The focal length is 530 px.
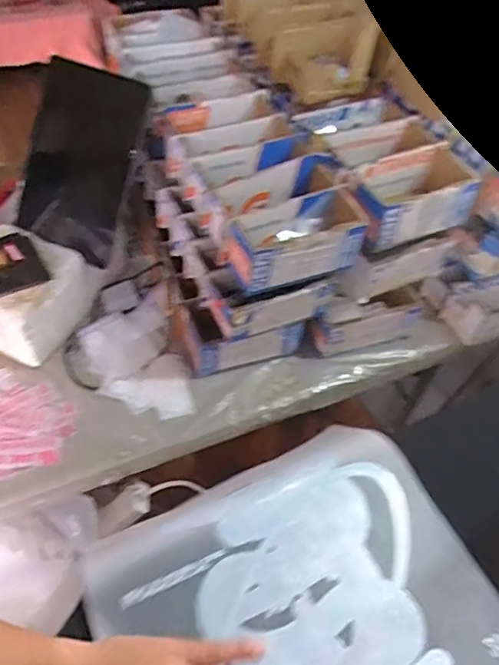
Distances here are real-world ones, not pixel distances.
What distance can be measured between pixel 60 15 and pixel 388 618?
144.3 centimetres

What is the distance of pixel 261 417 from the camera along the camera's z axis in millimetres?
736

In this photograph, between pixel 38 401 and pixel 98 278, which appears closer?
pixel 38 401

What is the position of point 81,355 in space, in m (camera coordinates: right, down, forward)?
(-0.239, 0.033, 0.761)

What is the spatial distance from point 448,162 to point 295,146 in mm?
224

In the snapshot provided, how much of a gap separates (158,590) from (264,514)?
11.4 centimetres

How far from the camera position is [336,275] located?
27.05 inches

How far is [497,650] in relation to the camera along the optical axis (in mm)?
442

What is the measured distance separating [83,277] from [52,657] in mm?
519

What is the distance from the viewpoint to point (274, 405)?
2.427ft

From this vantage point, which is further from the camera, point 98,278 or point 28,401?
point 98,278

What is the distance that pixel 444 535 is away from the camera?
501mm

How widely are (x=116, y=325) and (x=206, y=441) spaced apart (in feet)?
0.752

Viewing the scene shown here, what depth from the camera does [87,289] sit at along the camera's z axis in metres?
0.786

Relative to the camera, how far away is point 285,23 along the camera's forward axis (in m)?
0.820

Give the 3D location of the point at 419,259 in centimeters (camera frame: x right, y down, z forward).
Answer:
(23.9, -10.3, 75.0)

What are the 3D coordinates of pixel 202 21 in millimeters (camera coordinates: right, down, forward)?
(-86, -569, 975)

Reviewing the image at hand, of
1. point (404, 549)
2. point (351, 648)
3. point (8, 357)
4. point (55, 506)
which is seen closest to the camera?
point (351, 648)

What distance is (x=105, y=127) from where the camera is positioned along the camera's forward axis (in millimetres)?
843

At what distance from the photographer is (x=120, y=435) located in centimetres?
68.1

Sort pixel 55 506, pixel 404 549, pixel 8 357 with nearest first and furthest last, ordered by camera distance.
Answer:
pixel 404 549 < pixel 55 506 < pixel 8 357

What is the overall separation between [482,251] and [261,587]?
55.9 centimetres

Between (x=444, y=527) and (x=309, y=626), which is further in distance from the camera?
(x=444, y=527)
